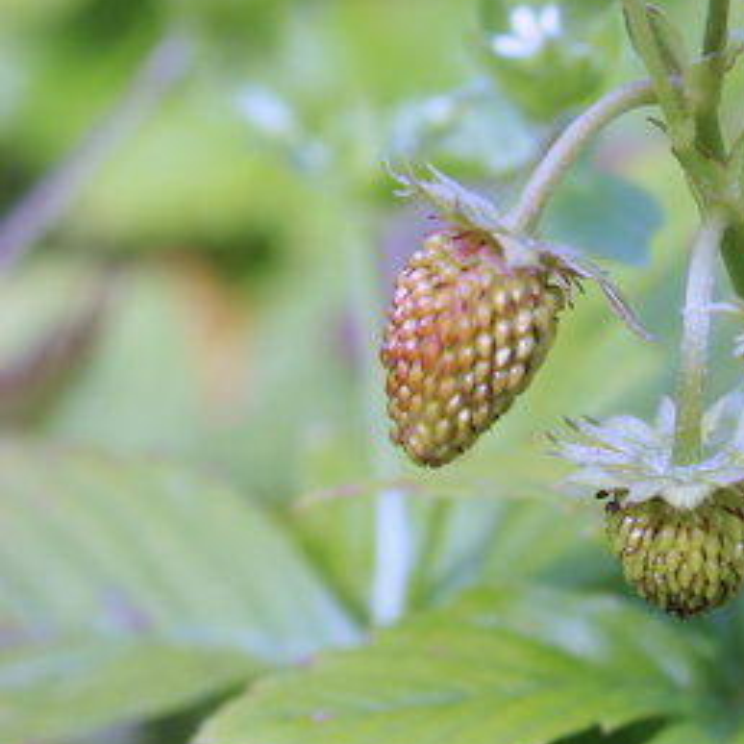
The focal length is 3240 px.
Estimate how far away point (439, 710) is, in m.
0.179
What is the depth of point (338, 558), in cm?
21.4
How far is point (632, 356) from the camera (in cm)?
21.7
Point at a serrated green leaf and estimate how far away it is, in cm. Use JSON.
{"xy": [457, 696], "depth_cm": 18.0}
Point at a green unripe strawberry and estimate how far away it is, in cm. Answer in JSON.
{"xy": [465, 338], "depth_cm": 15.1}
